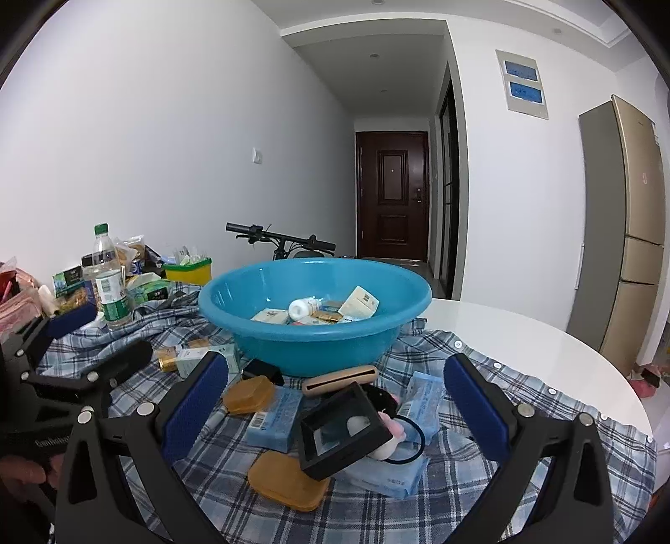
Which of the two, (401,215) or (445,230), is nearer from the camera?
(445,230)

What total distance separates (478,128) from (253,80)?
1430 mm

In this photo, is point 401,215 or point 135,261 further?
point 401,215

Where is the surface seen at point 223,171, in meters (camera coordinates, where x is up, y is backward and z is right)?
(0.557, -1.153, -0.564)

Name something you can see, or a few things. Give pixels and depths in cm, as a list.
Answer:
- wooden block [340, 378]: 22.6 cm
- white bottle [302, 308]: 44.0 cm
- black frame box [343, 431]: 18.7 cm
- white round table [523, 334]: 38.6 cm
- blue plastic basin [313, 339]: 23.0 cm

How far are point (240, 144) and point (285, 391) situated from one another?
139.8cm

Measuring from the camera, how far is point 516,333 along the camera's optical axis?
39.2 centimetres

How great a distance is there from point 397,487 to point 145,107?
1.200 meters

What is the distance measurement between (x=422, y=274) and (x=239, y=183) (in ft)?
9.418

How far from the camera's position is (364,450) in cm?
15.1

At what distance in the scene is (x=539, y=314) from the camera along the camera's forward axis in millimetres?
1381

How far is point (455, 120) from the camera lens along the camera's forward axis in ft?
6.249

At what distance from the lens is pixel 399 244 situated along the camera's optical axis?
422.3 centimetres

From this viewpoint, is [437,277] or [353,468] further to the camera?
[437,277]

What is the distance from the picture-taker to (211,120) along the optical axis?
38.45 inches

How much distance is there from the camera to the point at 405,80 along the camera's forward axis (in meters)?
2.222

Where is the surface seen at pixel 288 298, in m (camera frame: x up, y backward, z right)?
(-0.038, -0.520, -0.092)

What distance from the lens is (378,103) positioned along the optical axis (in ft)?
9.935
